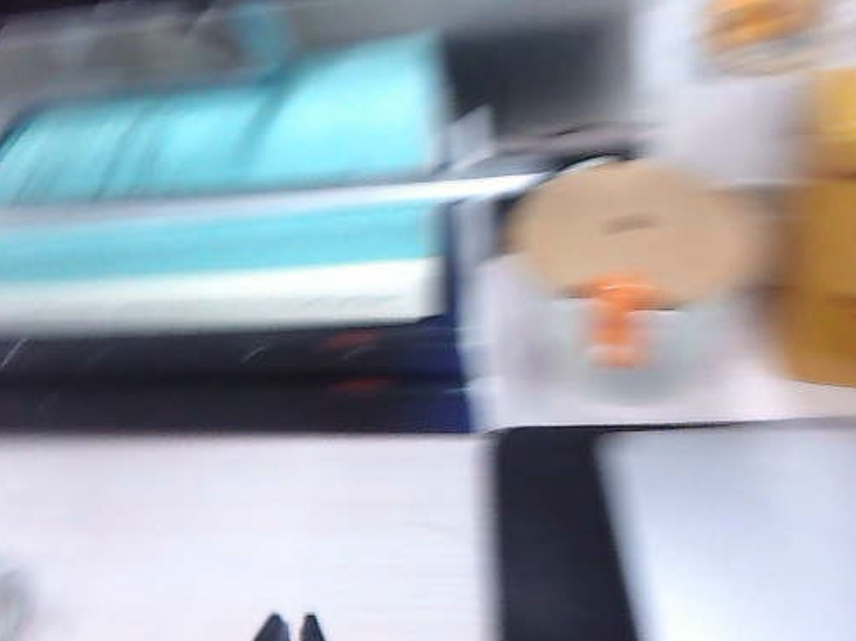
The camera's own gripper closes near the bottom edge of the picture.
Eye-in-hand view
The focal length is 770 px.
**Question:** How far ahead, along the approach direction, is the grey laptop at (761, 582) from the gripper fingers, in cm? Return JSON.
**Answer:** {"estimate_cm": 12.9}

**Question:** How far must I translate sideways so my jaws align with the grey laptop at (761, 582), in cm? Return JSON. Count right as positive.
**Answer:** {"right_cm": 14.5}

